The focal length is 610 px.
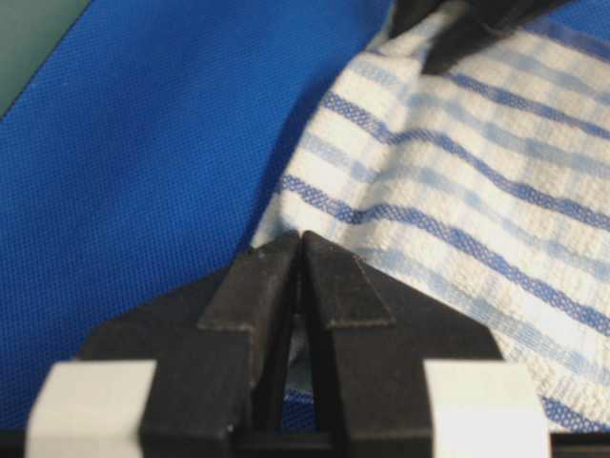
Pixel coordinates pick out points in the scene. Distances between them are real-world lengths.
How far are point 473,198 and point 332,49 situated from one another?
0.213 ft

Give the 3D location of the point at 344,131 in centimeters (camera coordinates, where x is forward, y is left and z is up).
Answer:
(17.0, -1.4, 2.6)

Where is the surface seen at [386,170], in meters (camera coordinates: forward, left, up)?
(0.169, -0.026, 0.015)

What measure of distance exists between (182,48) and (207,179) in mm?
48

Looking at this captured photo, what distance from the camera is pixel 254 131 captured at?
0.180 metres

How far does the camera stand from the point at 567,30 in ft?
0.615

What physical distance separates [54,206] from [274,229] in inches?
2.66

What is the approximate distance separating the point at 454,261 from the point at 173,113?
0.094m

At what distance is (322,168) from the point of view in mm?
166

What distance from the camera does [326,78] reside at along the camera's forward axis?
0.185 meters

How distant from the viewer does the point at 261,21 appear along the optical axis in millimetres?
193

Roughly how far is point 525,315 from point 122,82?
0.136 metres

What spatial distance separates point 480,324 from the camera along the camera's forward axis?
9.4 centimetres

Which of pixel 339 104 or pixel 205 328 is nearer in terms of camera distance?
pixel 205 328

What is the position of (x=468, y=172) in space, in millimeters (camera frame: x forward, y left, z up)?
(167, -48, 15)

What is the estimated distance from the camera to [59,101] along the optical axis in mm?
190

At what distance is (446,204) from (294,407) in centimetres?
6.6

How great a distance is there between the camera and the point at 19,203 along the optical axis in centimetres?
17.8

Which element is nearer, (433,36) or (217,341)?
(217,341)

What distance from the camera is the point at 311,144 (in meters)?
0.167

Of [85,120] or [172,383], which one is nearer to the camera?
[172,383]
